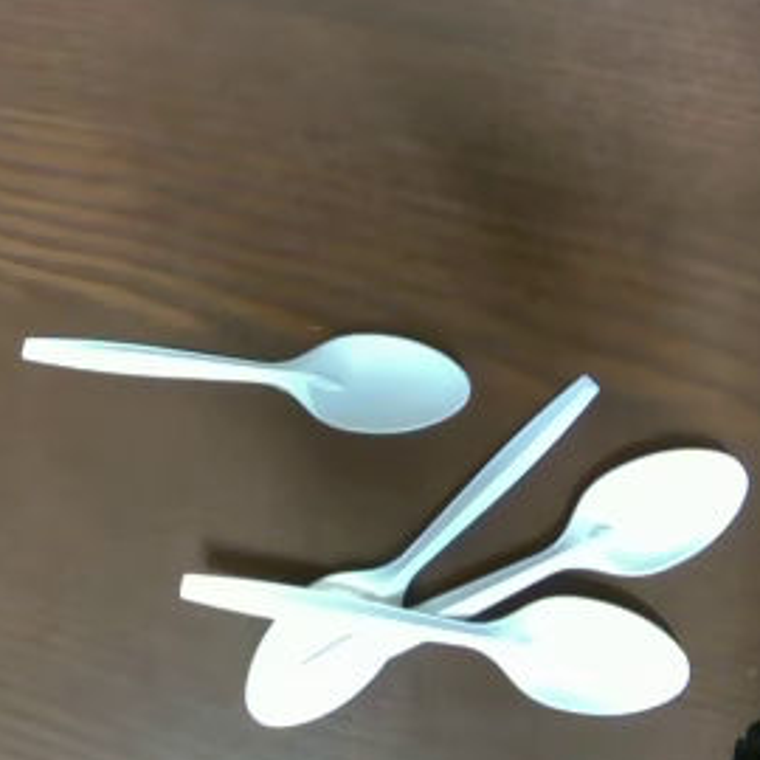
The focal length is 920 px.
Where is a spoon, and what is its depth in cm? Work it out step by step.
Location: (595, 662)
Edge pixels: (185, 576), (688, 677)
Size in the image = sqrt((688 - 185)^2 + (677 - 576)^2) = 513 px
Actual size: about 17.3 cm
Depth = focal length * actual size / size in the image = 920 * 17.3 / 513 = 31.0 cm
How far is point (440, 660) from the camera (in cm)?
31.5
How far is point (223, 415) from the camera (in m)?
0.34
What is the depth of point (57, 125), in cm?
37.4
